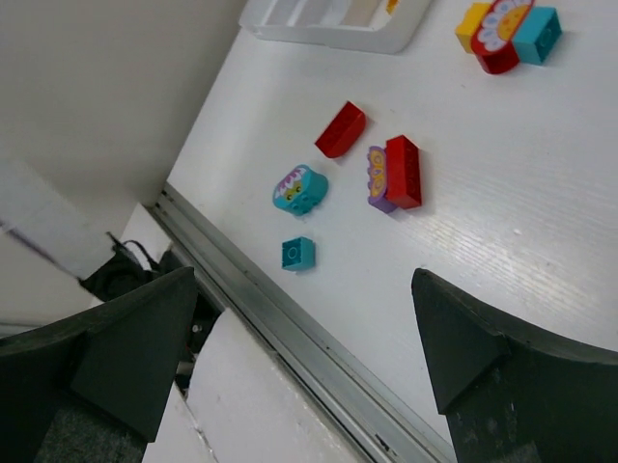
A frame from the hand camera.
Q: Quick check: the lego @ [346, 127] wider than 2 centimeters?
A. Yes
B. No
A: A
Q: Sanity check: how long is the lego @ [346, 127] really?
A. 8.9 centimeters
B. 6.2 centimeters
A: B
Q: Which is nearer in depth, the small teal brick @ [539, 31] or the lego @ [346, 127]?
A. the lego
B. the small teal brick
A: B
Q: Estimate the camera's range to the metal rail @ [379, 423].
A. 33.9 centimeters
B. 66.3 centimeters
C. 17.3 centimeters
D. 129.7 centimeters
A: A
